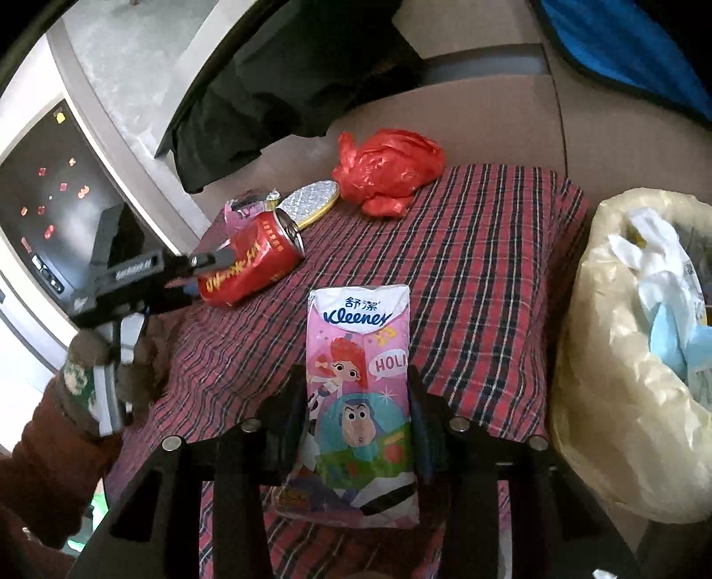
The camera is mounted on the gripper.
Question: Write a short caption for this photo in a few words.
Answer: Grippers tidying items on a plaid-covered seat

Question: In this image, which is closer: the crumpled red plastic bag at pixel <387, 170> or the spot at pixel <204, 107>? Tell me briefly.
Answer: I'd say the crumpled red plastic bag at pixel <387, 170>.

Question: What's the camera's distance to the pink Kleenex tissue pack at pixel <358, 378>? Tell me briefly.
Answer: Somewhere near 4.1 inches.

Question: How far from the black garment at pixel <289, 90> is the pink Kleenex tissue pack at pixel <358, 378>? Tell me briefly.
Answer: Straight line: 10.8 inches.

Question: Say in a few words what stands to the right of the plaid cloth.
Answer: a bin lined with a beige plastic bag

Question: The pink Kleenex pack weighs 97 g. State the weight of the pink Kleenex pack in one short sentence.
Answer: The pink Kleenex pack weighs 97 g.

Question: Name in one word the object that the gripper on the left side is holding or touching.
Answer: can

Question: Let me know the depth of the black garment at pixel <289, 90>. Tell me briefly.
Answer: The black garment at pixel <289, 90> sits about 8.2 inches away.

